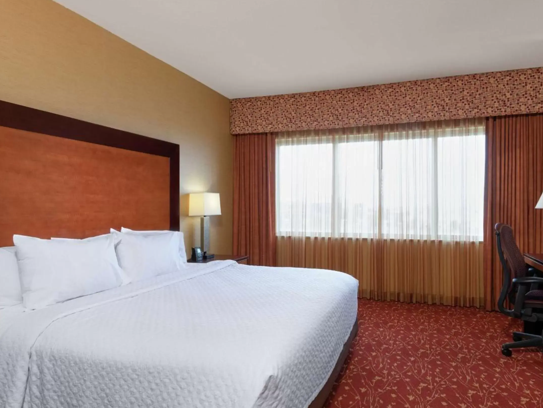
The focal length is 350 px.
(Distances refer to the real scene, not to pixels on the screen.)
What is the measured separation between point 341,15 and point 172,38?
1601 mm

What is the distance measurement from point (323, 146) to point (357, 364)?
121 inches

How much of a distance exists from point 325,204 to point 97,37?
10.3 ft

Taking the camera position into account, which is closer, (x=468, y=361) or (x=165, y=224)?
(x=468, y=361)

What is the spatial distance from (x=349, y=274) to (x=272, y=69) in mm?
2869

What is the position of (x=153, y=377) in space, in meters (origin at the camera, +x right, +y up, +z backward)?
(-0.50, -0.75, -1.54)

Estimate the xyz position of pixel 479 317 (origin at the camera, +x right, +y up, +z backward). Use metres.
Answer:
(2.40, -1.30, -3.72)

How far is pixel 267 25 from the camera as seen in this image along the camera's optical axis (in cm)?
309

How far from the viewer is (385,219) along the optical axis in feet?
15.0

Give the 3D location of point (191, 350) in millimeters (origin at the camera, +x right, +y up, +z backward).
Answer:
(-345, -646, -1560)

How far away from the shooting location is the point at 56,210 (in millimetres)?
2832

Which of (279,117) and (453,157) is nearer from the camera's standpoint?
(453,157)

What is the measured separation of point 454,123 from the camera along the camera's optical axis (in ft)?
13.8

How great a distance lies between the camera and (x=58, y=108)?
293 cm

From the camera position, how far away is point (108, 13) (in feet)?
10.1

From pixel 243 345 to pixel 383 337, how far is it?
221cm

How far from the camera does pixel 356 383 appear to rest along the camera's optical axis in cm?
243

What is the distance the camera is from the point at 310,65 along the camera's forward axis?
3918 mm

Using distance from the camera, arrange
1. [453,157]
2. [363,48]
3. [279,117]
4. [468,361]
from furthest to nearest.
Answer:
[279,117]
[453,157]
[363,48]
[468,361]

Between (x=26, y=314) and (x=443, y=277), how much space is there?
4.20m

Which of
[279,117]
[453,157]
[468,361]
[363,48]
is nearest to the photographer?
[468,361]

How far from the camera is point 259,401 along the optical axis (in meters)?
1.37

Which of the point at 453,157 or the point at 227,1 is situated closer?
the point at 227,1
